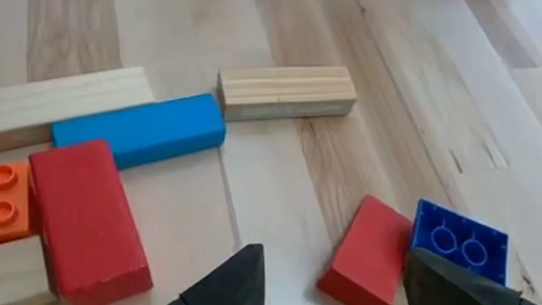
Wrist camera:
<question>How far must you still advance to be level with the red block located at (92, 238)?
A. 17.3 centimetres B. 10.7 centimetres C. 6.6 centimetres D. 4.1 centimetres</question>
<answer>D</answer>
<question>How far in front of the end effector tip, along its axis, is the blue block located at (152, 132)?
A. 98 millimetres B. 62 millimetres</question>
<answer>A</answer>
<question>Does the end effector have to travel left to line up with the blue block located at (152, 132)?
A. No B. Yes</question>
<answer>B</answer>
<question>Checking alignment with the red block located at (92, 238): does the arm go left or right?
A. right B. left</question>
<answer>B</answer>
